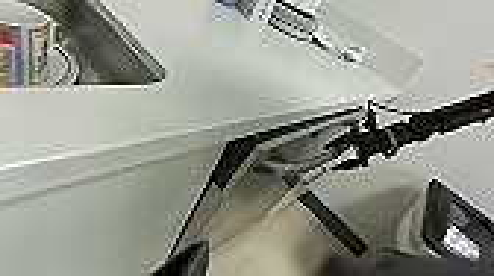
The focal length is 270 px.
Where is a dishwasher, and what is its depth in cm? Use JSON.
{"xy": [239, 177], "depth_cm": 57.7}
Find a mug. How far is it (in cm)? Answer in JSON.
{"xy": [22, 66], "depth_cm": 40.5}
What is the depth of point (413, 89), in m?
1.25
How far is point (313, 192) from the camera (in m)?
1.68
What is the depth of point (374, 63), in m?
1.32
